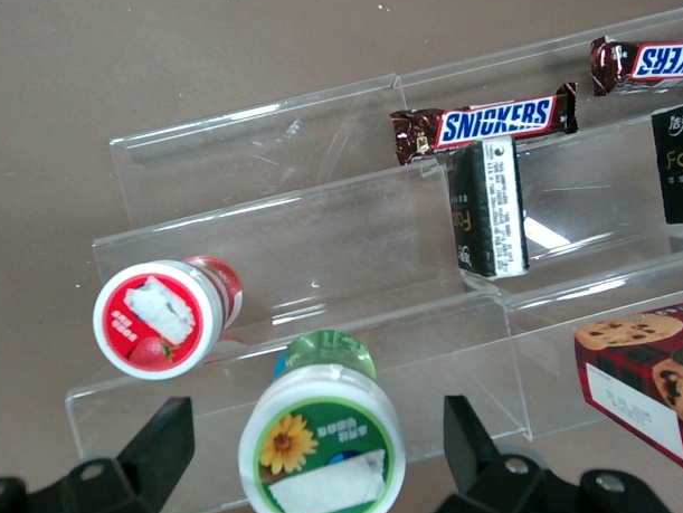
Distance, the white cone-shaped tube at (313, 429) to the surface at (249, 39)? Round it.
not in frame
Could you estimate how far the green gum is from the camera? Round it.
14 cm
how far away is the surface at (315, 49) from the camera in this shot
Round it.
36 cm
